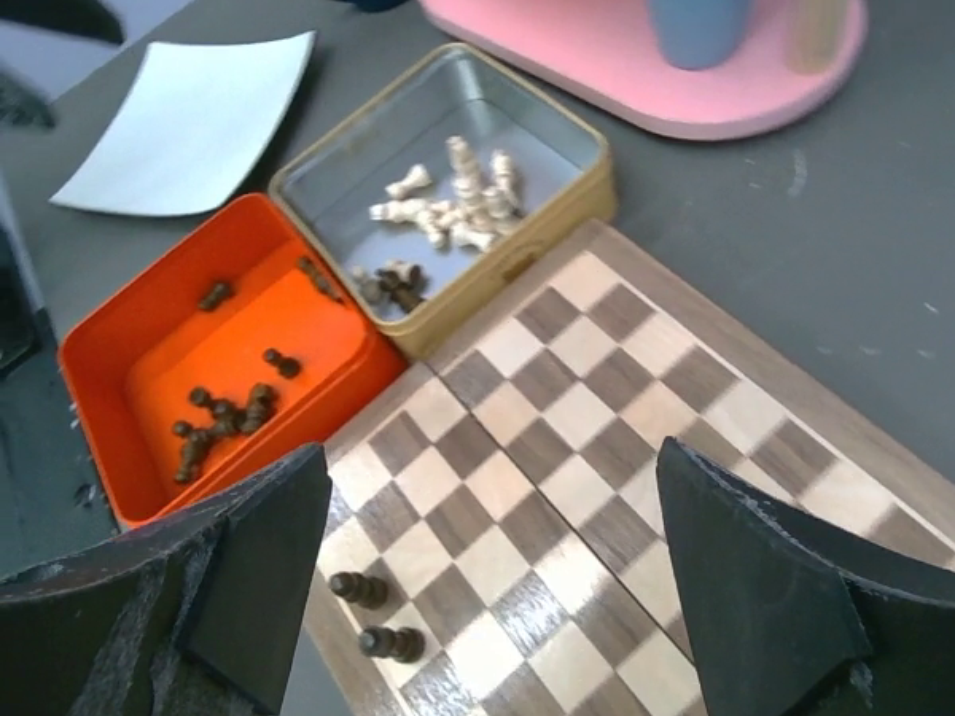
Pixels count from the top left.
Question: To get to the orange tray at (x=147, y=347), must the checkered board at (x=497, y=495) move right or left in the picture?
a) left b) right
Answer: a

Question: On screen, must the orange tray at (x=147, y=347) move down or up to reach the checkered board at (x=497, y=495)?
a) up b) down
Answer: b

